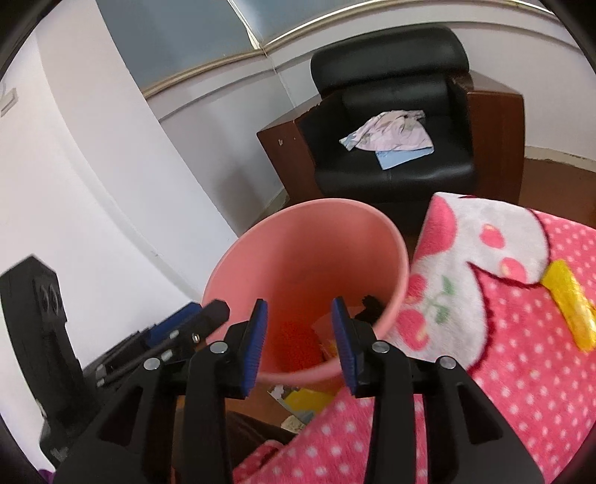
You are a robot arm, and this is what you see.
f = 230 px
Which one's further back, the spot at pixel (358, 294) or the spot at pixel (237, 141)?
[A] the spot at pixel (237, 141) [B] the spot at pixel (358, 294)
Answer: A
Which is further off, the spot at pixel (357, 287) or the spot at pixel (406, 177)?
[A] the spot at pixel (357, 287) [B] the spot at pixel (406, 177)
Answer: B
Tell me how far into the scene the spot at pixel (248, 152) sits, measured from the camera.
[A] 119.5 cm [B] 187.4 cm
Answer: A
How far would I have to move to get from the spot at pixel (406, 177) to the spot at pixel (124, 148) in a straight line?
[A] 87.1 cm [B] 10.0 cm [C] 20.6 cm [D] 42.4 cm
Answer: A
At what distance from the camera does the spot at pixel (221, 370) appear?
[A] 6.9 cm [B] 4.7 cm
Answer: A
